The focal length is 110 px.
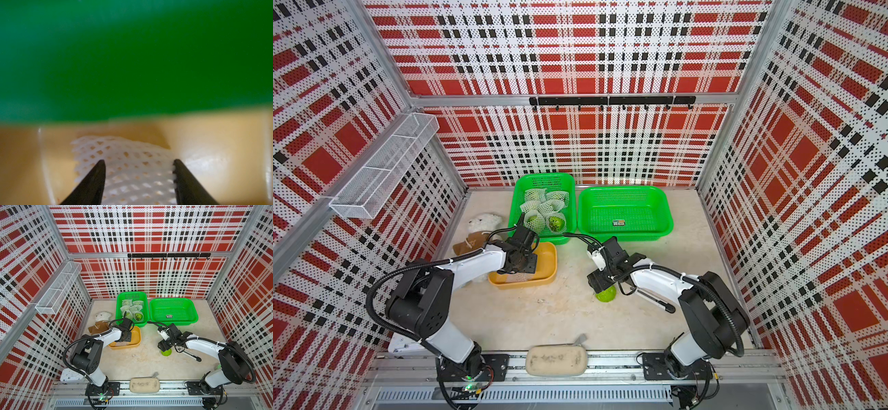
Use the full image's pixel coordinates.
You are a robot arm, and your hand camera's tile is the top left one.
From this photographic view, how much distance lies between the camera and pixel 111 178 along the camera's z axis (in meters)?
0.098

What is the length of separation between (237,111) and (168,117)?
0.057 m

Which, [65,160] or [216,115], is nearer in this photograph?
[216,115]

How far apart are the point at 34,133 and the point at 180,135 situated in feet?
0.461

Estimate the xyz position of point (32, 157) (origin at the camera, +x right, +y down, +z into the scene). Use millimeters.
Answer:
(-101, 50, 114)

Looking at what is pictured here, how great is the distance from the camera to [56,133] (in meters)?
0.117

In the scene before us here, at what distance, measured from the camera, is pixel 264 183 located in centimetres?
9.9

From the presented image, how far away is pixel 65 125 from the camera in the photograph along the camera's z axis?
0.115 metres

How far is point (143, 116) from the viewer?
0.344 feet

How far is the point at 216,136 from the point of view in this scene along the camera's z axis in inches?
3.94

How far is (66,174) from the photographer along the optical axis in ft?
0.394

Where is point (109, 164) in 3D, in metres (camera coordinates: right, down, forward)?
(-0.023, 0.050, 0.101)

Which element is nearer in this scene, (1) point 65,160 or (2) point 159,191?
(2) point 159,191

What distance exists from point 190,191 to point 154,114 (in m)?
0.055

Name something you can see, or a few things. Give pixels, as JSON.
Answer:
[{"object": "foam net", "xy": [132, 159]}]

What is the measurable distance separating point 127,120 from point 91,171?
4.5 centimetres

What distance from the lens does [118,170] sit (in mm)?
98
